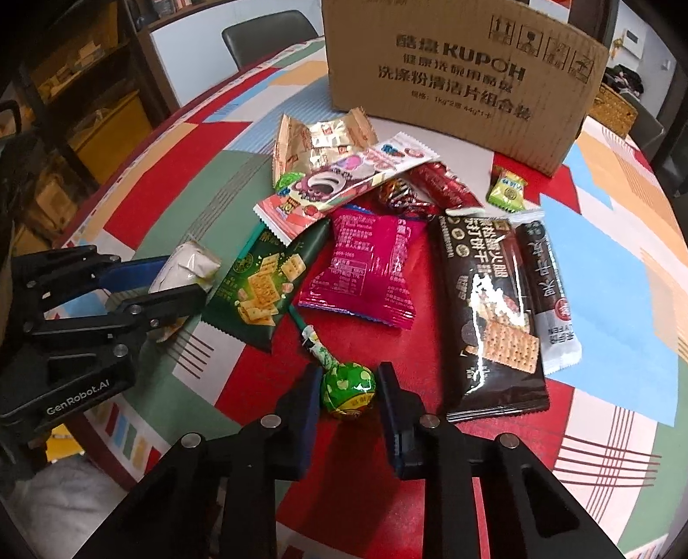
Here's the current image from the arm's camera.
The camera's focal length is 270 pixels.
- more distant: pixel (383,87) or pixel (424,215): pixel (383,87)
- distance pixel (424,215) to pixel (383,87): 14.2 cm
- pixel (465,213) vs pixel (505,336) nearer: pixel (505,336)
